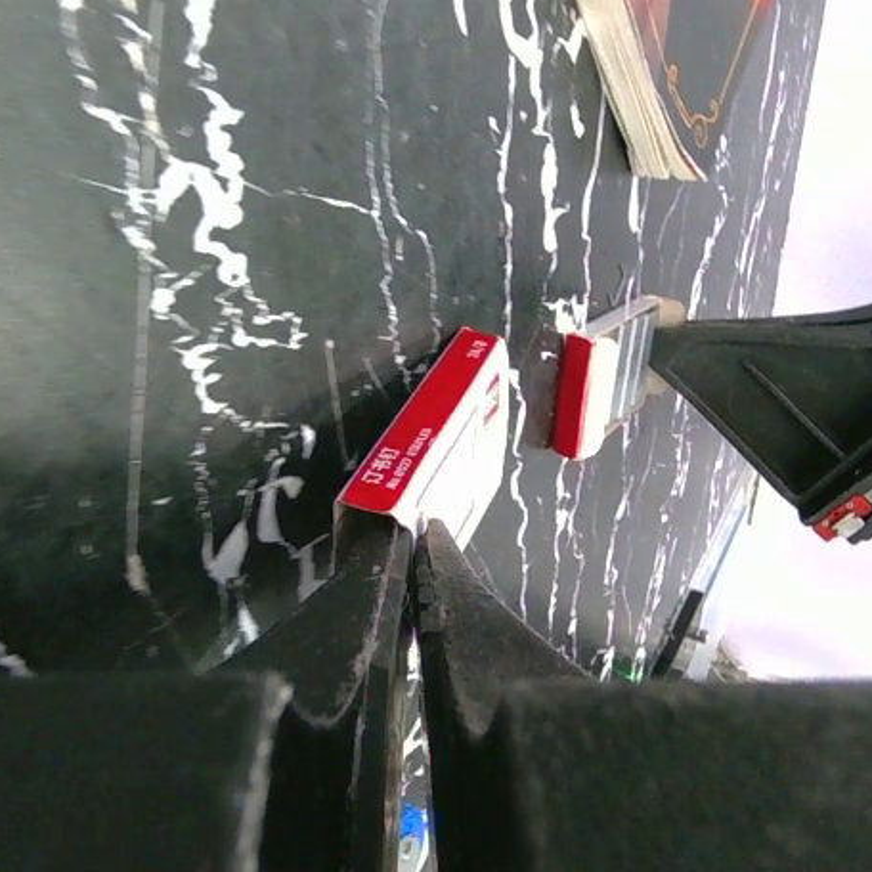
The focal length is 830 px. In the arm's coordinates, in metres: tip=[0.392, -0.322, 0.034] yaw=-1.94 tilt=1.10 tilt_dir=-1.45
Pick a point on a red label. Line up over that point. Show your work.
Red label: pixel (377, 488)
Where the gripper would land: (332, 495)
Gap right in the picture ≈ -0.012 m (measured parallel to the ground, though from here the point appears right of the landing spot)
Gap up in the picture ≈ 0.012 m
Picture right, in the arm's axes = (cos(yaw), sin(yaw)) = (cos(-1.94), sin(-1.94)) = (-0.361, -0.933)
Picture up, in the arm's axes = (-sin(yaw), cos(yaw)) = (0.933, -0.361)
Move = gap right · picture right + gap up · picture up = -0.012 · (-0.361, -0.933) + 0.012 · (0.933, -0.361) = (0.016, 0.007) m
Goal = tip + move = (0.392, -0.322) + (0.016, 0.007) = (0.408, -0.315) m
Distance to move = √(0.016² + 0.007²) = 0.017 m
Already lined up (within 0.02 m)? 0.017 < 0.02, so yes
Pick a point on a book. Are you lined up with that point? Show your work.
Book: pixel (675, 6)
Where the gripper would land: (332, 495)
Gap right in the picture ≈ 0.138 m
Gap up in the picture ≈ 0.086 m
Picture right, in the arm's axes = (cos(yaw), sin(yaw)) = (cos(-1.94), sin(-1.94)) = (-0.361, -0.933)
Picture up, in the arm's axes = (-sin(yaw), cos(yaw)) = (0.933, -0.361)
Move = gap right · picture right + gap up · picture up = 0.138 · (-0.361, -0.933) + 0.086 · (0.933, -0.361) = (0.030, -0.160) m
Goal = tip + move = (0.392, -0.322) + (0.030, -0.160) = (0.422, -0.482) m
Distance to move = √(0.030² + (-0.160)²) = 0.163 m
Lined up (within 0.02 m)? 0.163 ≥ 0.02, so no
